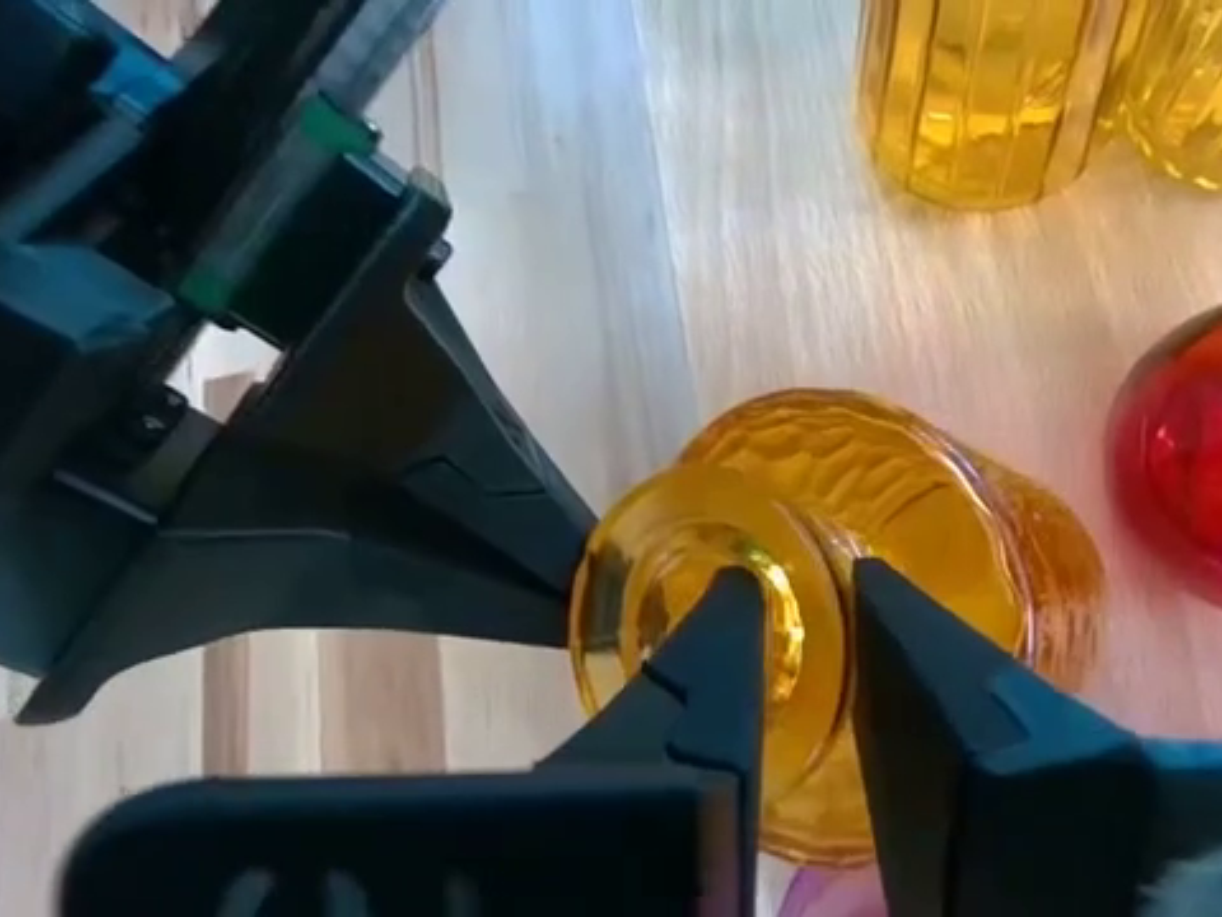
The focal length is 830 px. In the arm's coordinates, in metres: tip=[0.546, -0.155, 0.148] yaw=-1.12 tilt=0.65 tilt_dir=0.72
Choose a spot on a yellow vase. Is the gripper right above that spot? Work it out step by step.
Yellow vase: pixel (818, 482)
Spot straight below the gripper: (806, 599)
Offset right in the image: about 0.001 m
Offset up in the image: about 0.016 m
Image right, in the arm's axes = (cos(yaw), sin(yaw)) = (cos(-1.12), sin(-1.12)) = (0.436, -0.900)
Image up, in the arm's axes = (-sin(yaw), cos(yaw)) = (0.900, 0.436)
Move = offset right * image right + offset up * image up = 0.001 * (0.436, -0.900) + 0.016 * (0.900, 0.436) = (0.015, 0.006) m
New position = tip + move = (0.546, -0.155) + (0.015, 0.006) = (0.561, -0.149) m
Distance to move = sqrt(0.015^2 + 0.006^2) = 0.016 m
Lined up (within 0.02 m)? 0.016 < 0.02, so yes
